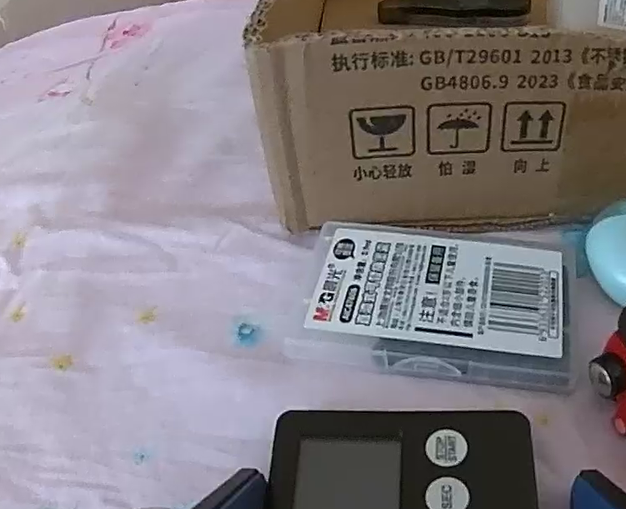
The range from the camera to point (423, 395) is 6.7 in.
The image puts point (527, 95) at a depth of 7.0 in.
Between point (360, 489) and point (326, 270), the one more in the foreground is point (360, 489).
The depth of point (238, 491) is 5.0 in.
